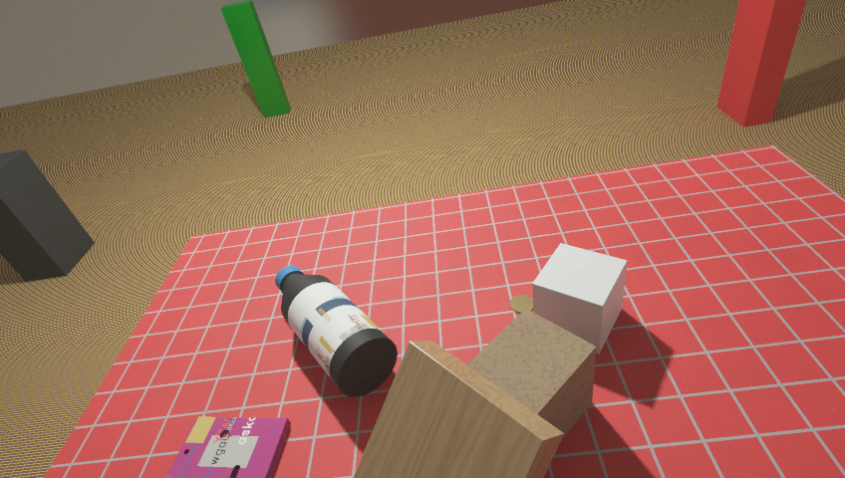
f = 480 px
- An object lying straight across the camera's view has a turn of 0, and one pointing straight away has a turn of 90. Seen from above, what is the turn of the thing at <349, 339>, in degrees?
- 52°
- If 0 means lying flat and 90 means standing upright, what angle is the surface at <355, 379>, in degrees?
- 90°
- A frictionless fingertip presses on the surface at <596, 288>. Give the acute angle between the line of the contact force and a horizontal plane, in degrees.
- 90°
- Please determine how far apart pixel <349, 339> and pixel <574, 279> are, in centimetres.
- 19 centimeters
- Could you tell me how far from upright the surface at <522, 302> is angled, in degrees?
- 90°
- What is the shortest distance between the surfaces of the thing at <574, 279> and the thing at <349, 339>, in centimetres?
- 13 centimeters
